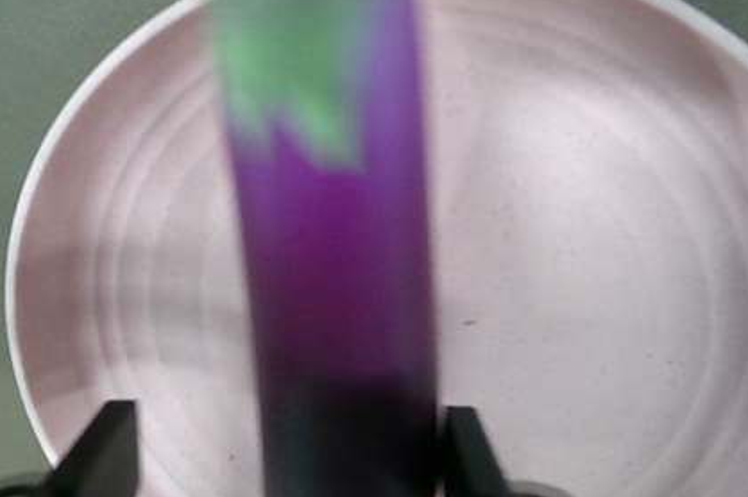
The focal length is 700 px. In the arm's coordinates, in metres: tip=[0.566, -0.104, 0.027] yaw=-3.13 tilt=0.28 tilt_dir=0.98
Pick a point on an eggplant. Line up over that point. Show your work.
Eggplant: at (328, 245)
Spot straight below the gripper: (289, 459)
Offset right in the image ~ 0.013 m
Offset up in the image ~ 0.060 m
Image right, in the arm's axes = (cos(yaw), sin(yaw)) = (cos(-3.13), sin(-3.13)) = (-1.000, -0.012)
Image up, in the arm's axes = (-sin(yaw), cos(yaw)) = (0.012, -1.000)
Move = offset right * image right + offset up * image up = 0.013 * (-1.000, -0.012) + 0.060 * (0.012, -1.000) = (-0.012, -0.060) m
Target = tip + move = (0.566, -0.104) + (-0.012, -0.060) = (0.554, -0.164) m
Distance to move = sqrt((-0.012)**2 + (-0.060)**2) = 0.061 m
Already lined up (within 0.02 m)? 0.061 >= 0.02, so no
